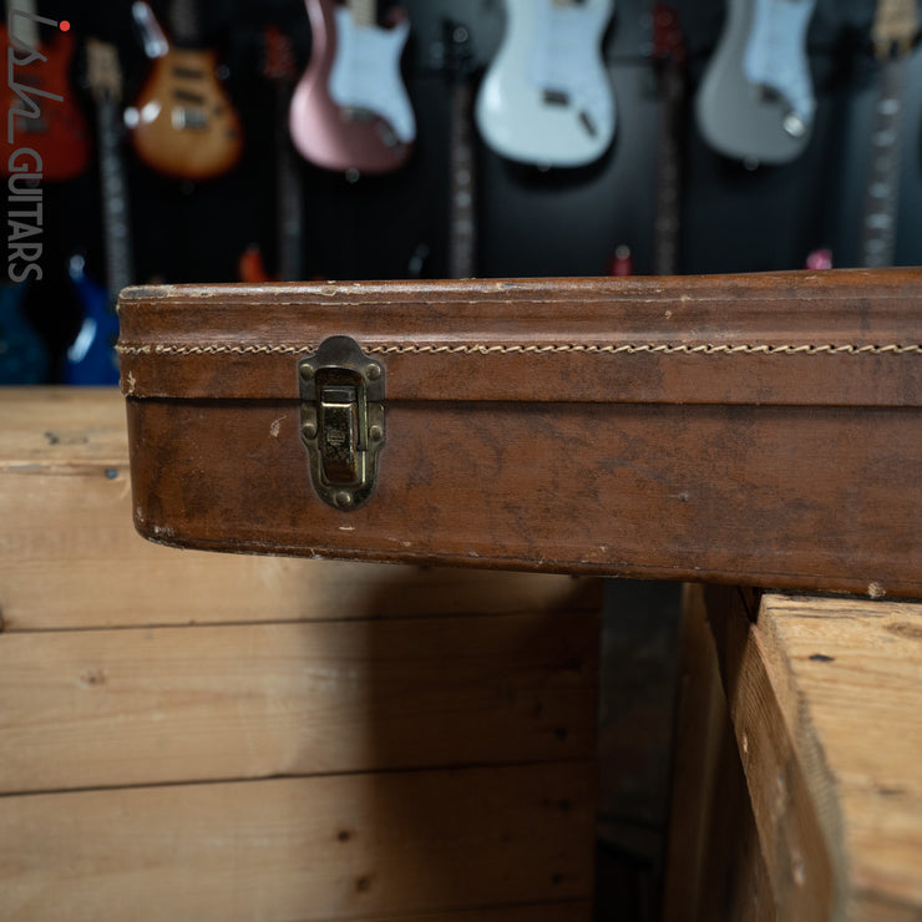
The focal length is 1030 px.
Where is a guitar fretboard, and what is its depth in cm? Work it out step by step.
Location: (114, 202)
Endpoints: (109, 100), (114, 309)
Apparent span = sqrt((114 - 109)^2 + (309 - 100)^2) = 209 px
True span: about 44.3 cm
Distance from the camera = focal length * true span / apparent span = 1030 * 44.3 / 209 = 218.3 cm
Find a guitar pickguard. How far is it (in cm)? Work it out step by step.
Location: (371, 74)
Endpoints: (344, 6), (403, 143)
Apparent span = sqrt((403 - 344)^2 + (143 - 6)^2) = 149 px
True span: about 31.2 cm
Distance from the camera = focal length * true span / apparent span = 1030 * 31.2 / 149 = 215.7 cm
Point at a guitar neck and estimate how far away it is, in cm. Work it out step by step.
Location: (668, 175)
Endpoints: (665, 274), (673, 67)
Apparent span = sqrt((673 - 665)^2 + (274 - 67)^2) = 207 px
True span: about 44.4 cm
Distance from the camera = focal length * true span / apparent span = 1030 * 44.4 / 207 = 220.9 cm
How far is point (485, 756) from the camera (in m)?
1.248
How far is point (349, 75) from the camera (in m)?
2.142
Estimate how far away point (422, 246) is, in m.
2.332
